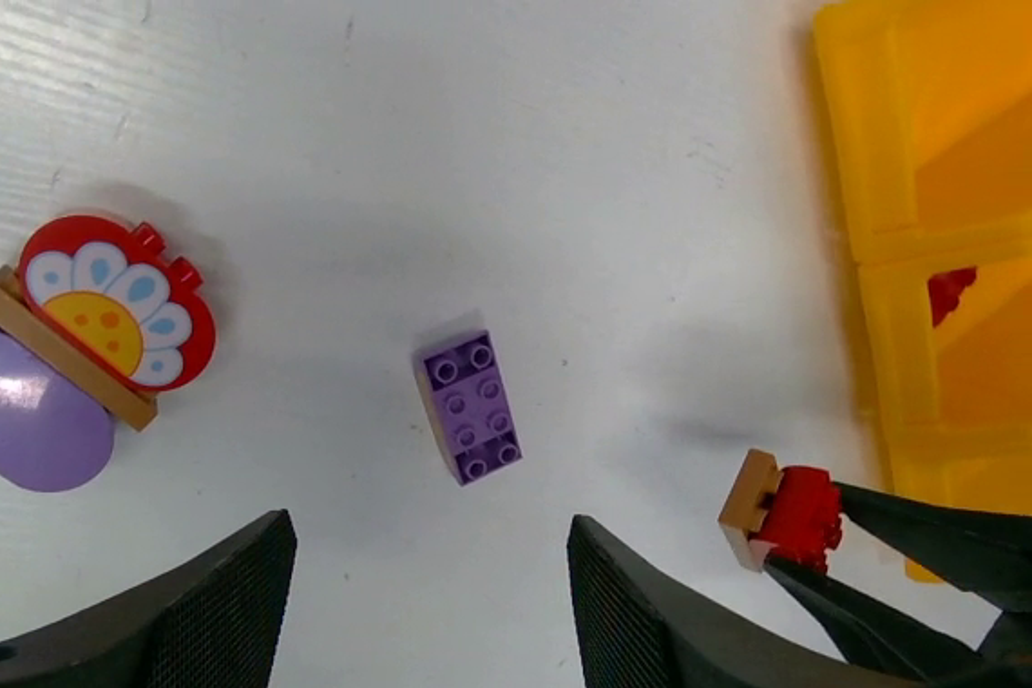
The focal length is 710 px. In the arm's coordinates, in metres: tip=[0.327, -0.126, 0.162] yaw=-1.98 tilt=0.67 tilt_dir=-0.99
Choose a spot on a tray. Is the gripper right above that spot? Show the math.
Tray: pixel (938, 236)
Going straight down, the gripper lands at: (290, 363)
Error right in the image ≈ 0.289 m
Error up in the image ≈ 0.049 m
Image right, in the arm's axes = (cos(yaw), sin(yaw)) = (cos(-1.98), sin(-1.98)) = (-0.398, -0.917)
Image up, in the arm's axes = (-sin(yaw), cos(yaw)) = (0.917, -0.398)
Move = error right * image right + error up * image up = 0.289 * (-0.398, -0.917) + 0.049 * (0.917, -0.398) = (-0.070, -0.285) m
Target = tip + move = (0.327, -0.126) + (-0.070, -0.285) = (0.257, -0.411) m
Length of the move = sqrt((-0.070)^2 + (-0.285)^2) = 0.293 m
Lined up (within 0.02 m)? 0.293 >= 0.02, so no
